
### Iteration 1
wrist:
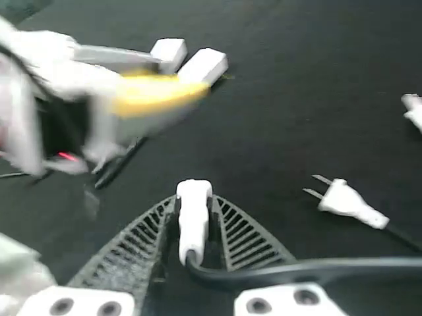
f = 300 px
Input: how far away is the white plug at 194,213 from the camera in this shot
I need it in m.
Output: ~0.117 m
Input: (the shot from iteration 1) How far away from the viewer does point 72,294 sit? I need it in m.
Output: ~0.075 m

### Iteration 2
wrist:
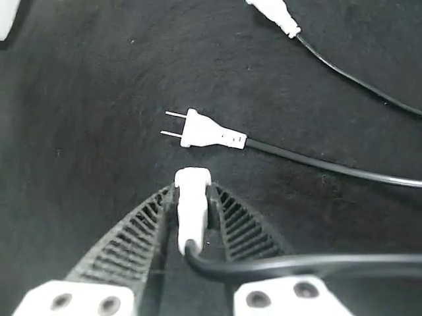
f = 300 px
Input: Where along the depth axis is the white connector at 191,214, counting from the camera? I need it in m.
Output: ~0.116 m
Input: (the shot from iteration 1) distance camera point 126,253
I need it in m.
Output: ~0.092 m
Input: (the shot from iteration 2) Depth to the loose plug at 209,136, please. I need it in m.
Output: ~0.183 m
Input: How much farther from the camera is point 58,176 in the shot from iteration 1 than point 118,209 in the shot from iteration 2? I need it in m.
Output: 0.082 m
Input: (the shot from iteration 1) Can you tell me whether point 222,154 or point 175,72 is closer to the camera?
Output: point 222,154
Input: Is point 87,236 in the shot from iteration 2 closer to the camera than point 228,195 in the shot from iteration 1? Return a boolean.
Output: true
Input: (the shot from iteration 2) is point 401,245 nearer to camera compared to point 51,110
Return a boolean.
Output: true
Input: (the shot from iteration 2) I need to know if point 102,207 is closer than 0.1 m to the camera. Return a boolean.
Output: false
